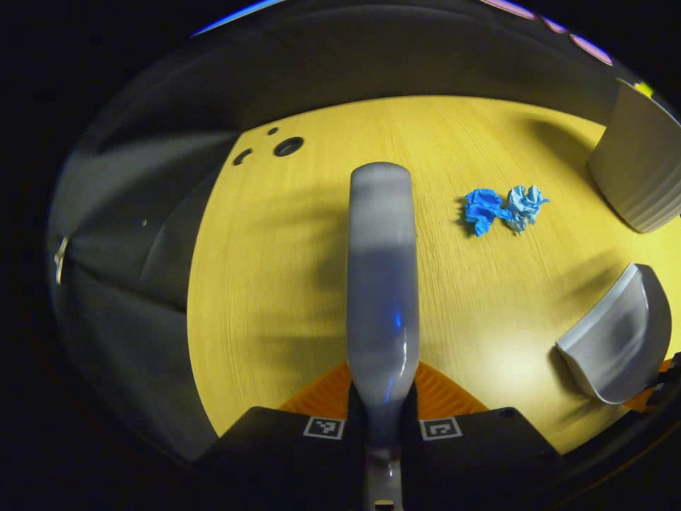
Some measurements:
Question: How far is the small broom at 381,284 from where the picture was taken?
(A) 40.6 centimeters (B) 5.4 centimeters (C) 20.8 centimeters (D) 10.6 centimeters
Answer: (D)

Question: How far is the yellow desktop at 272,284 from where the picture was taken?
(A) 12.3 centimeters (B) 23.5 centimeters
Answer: (B)

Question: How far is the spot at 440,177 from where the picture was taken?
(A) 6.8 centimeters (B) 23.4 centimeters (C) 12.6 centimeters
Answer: (B)

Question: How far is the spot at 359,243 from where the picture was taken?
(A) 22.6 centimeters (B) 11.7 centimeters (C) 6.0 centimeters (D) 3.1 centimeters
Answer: (B)

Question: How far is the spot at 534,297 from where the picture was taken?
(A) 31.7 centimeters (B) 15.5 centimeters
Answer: (B)

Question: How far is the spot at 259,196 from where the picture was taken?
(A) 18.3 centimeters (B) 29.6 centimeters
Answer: (B)

